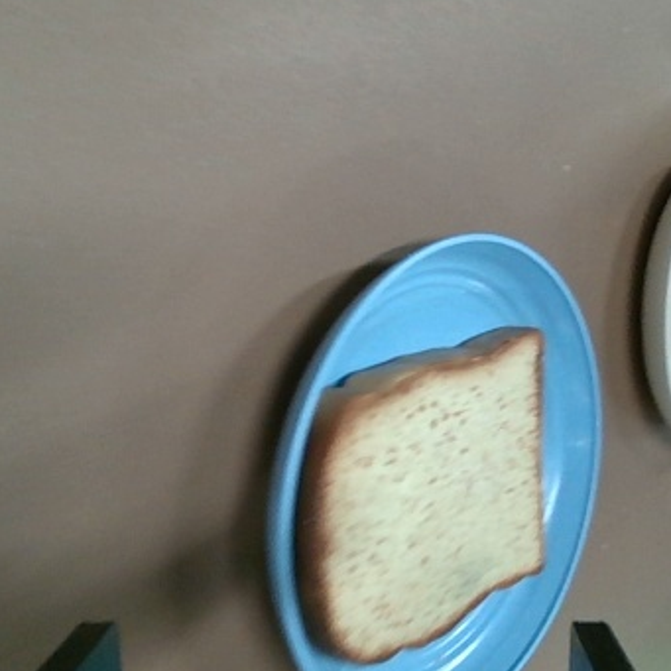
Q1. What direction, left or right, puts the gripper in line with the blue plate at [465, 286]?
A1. Right

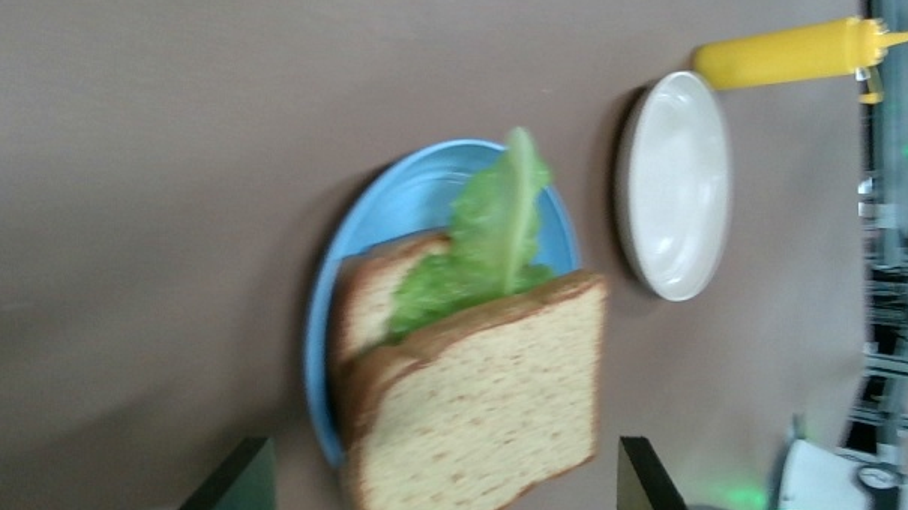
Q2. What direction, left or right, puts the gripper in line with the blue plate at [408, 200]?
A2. Left

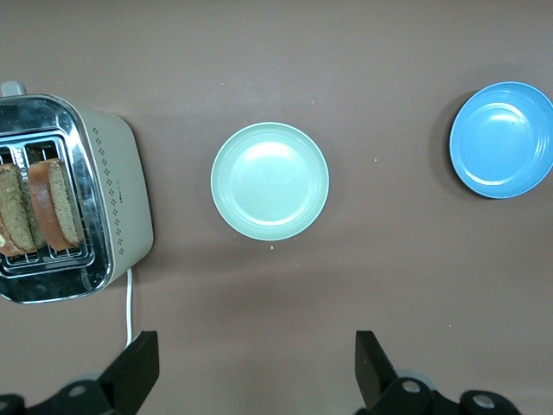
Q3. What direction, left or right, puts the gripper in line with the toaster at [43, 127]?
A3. Left

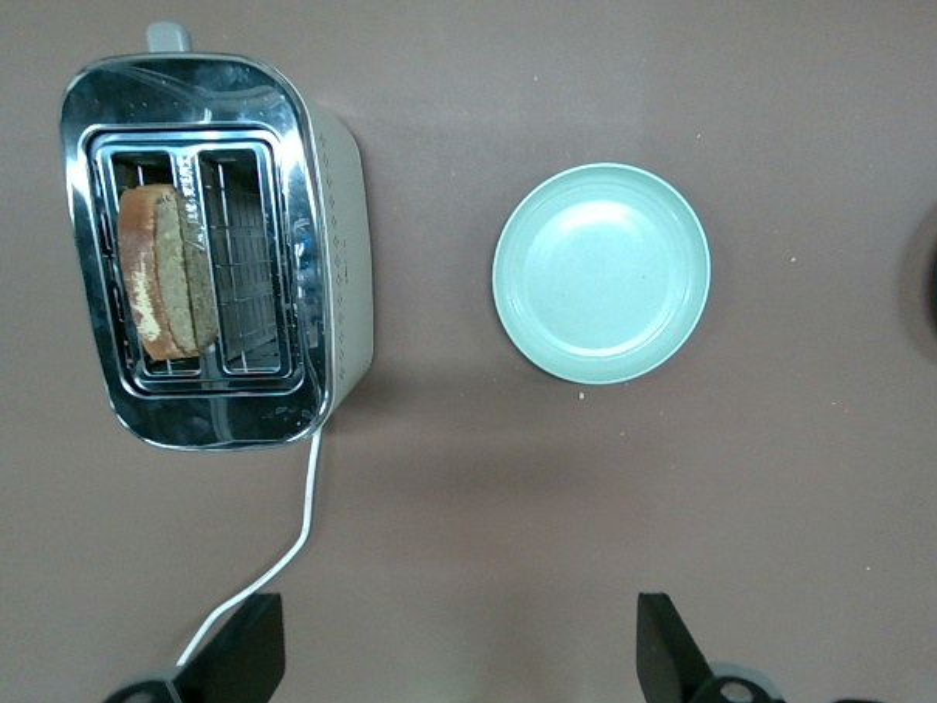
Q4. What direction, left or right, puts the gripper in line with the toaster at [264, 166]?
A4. Left

